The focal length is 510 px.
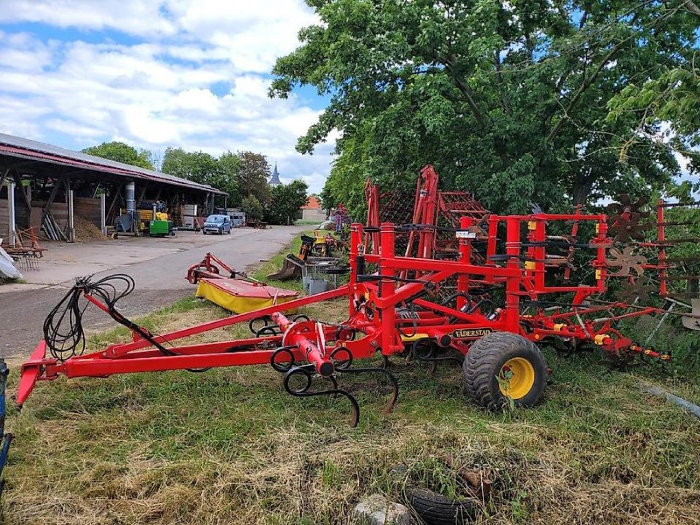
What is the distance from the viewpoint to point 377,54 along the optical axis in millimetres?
8422

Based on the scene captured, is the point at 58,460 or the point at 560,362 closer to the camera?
the point at 58,460

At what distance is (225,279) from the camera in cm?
946

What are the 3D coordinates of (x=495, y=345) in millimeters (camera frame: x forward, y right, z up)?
(4246, 1203, -691)

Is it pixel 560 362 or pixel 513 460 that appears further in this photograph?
pixel 560 362

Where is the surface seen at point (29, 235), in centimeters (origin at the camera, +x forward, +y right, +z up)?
(1596, -999, 84)

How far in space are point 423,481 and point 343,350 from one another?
1.42m

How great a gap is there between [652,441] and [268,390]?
10.4 ft

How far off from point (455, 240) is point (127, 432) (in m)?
6.53

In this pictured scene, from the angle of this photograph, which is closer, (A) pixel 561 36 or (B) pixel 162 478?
(B) pixel 162 478

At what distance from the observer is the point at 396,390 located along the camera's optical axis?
4.25 metres

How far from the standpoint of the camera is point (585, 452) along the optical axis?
3598 millimetres

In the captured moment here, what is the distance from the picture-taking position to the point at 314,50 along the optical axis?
38.3ft

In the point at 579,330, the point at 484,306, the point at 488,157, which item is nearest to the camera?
the point at 579,330

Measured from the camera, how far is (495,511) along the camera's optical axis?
9.93 ft

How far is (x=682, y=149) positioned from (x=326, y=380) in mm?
4819

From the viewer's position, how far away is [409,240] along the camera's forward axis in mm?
8688

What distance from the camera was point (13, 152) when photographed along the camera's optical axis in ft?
54.9

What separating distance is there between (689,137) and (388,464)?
17.1 feet

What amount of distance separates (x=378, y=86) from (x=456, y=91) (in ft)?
4.47

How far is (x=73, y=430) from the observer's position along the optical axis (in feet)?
12.5

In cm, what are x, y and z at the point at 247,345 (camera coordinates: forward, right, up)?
(472, -94, -77)

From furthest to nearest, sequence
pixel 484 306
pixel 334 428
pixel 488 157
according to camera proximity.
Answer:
pixel 488 157 > pixel 484 306 > pixel 334 428
